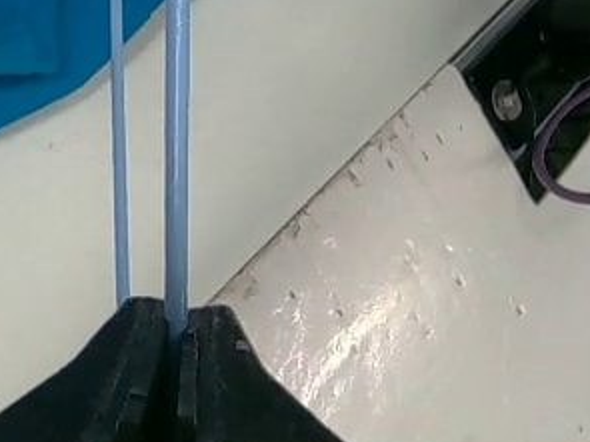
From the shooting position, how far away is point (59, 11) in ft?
1.146

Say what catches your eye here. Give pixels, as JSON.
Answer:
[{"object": "light-blue hanger", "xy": [175, 39]}]

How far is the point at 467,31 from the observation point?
1.810 feet

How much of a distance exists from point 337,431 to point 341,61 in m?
0.227

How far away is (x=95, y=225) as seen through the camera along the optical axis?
399mm

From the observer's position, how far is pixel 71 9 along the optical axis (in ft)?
1.161

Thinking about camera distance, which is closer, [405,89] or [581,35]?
[405,89]

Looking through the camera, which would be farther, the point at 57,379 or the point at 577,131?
the point at 577,131

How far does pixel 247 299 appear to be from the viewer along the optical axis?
44.8 cm

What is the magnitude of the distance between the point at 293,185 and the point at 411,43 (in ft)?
0.439

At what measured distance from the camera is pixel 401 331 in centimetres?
51.2

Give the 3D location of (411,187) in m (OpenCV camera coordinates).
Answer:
(0.074, -0.022, 0.519)

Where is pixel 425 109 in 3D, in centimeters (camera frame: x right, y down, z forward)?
(8.4, -7.3, 52.8)

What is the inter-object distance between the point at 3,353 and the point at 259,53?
22.1cm

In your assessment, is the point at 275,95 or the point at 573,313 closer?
the point at 275,95

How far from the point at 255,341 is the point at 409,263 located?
124 mm

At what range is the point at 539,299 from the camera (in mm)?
583

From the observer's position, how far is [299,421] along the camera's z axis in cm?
8.7
